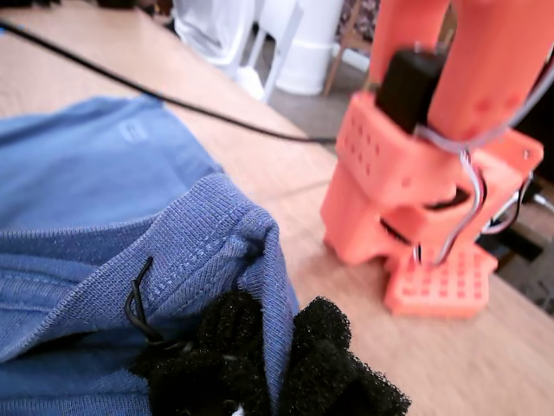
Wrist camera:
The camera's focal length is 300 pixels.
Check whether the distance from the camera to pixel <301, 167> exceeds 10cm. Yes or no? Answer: yes
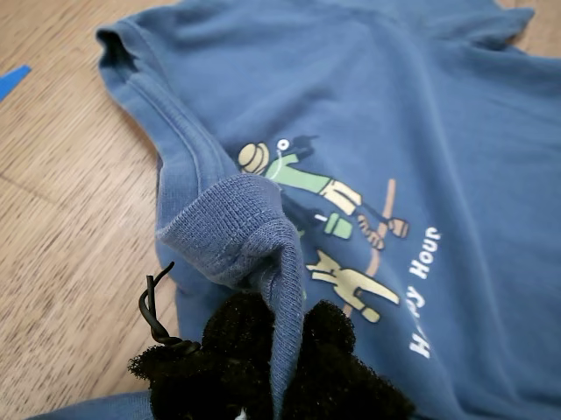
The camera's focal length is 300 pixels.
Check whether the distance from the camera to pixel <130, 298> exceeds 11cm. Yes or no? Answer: yes
